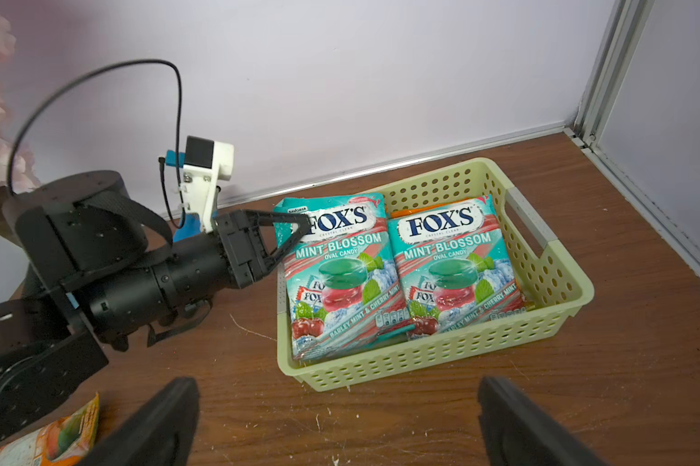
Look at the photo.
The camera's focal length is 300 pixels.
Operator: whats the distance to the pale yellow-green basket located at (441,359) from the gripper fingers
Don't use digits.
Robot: Twenty-eight centimetres.
